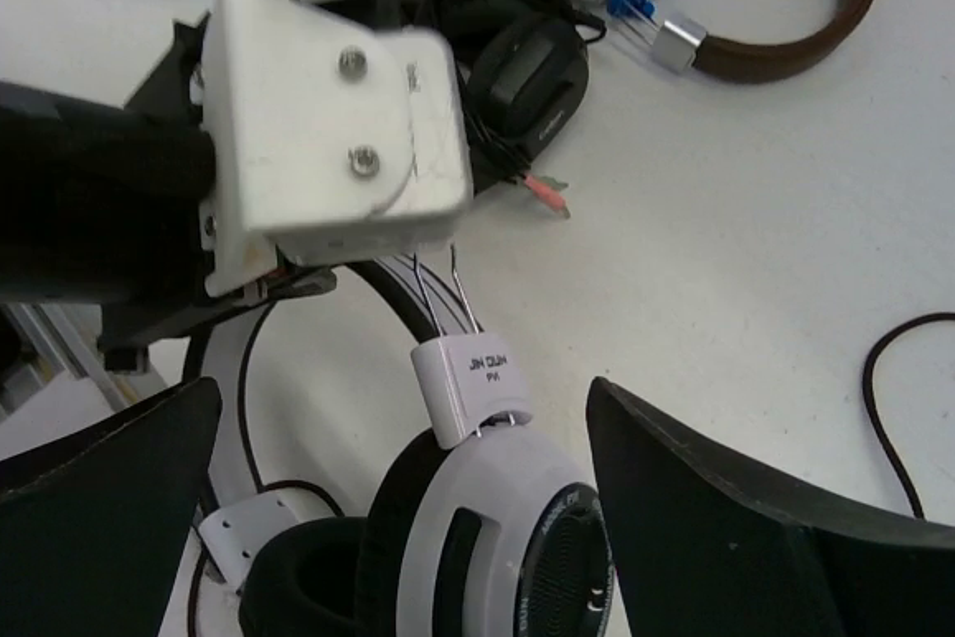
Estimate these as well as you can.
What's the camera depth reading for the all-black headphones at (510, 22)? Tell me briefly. Estimated at 36.2 centimeters.
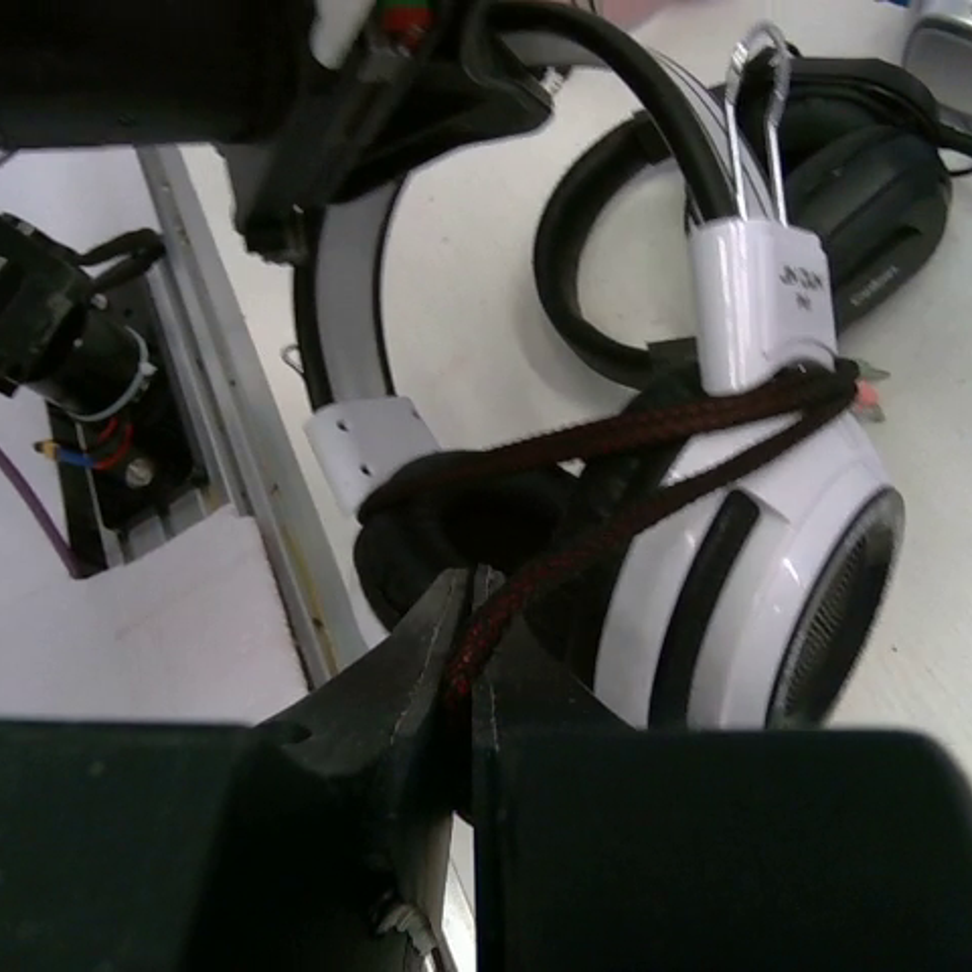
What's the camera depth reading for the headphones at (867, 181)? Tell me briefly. Estimated at 30.3 centimeters.
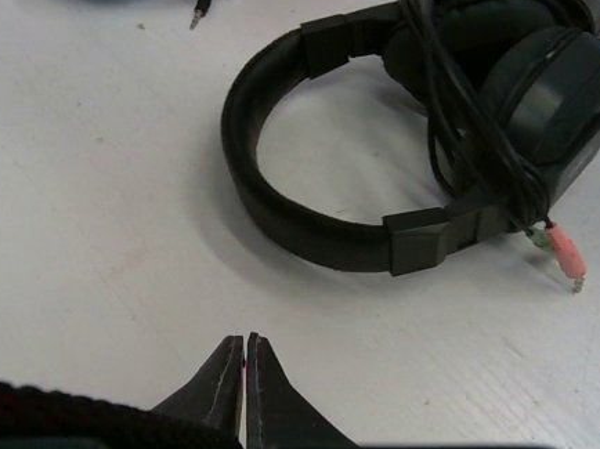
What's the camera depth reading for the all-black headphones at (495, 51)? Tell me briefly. Estimated at 24.4 centimeters.
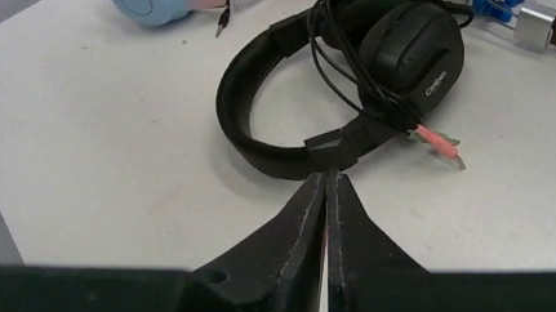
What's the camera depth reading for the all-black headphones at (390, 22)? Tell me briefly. Estimated at 33.2 centimeters.
